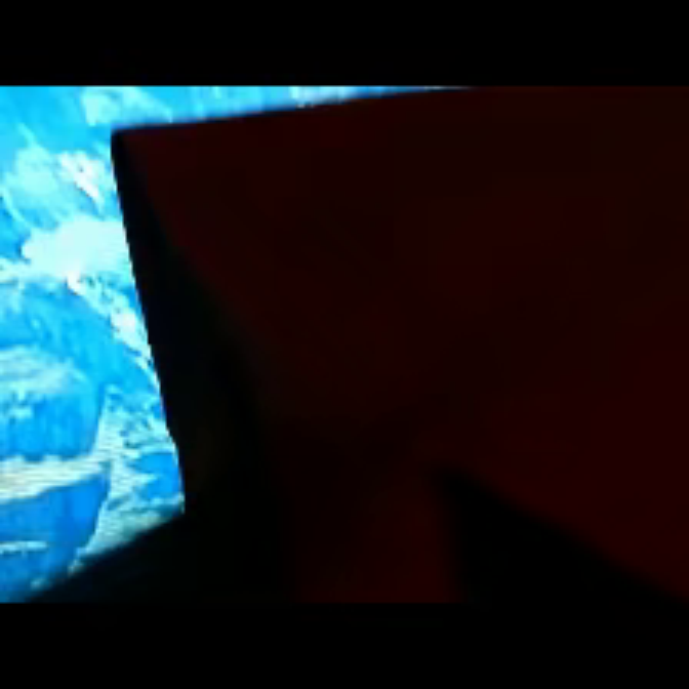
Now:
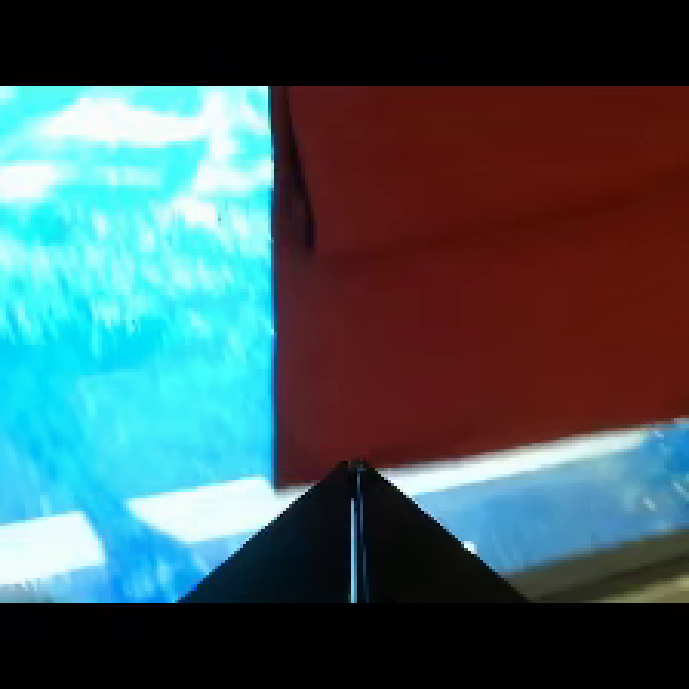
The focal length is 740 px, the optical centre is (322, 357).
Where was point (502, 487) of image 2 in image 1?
out of view
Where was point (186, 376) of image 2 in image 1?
out of view
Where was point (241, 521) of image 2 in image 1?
out of view
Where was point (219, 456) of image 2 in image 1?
out of view
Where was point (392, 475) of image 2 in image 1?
out of view
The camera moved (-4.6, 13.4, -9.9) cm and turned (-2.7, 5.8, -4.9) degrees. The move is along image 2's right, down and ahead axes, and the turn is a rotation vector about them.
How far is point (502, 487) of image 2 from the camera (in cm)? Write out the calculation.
Same point in image 1: out of view, so can't triangulate
Depth by eye ≈ 40.2 cm
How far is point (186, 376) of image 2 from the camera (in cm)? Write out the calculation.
Same point in image 1: out of view, so can't triangulate
Depth by eye ≈ 33.8 cm
